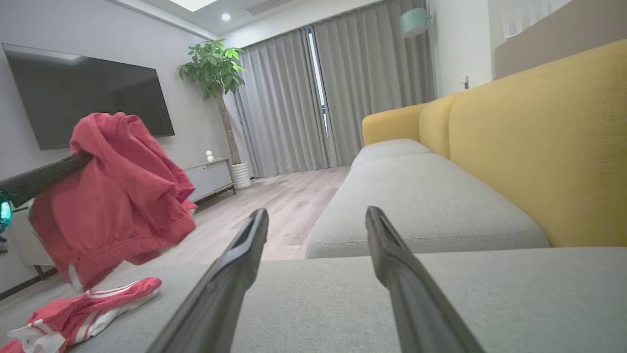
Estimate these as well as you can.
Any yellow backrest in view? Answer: yes
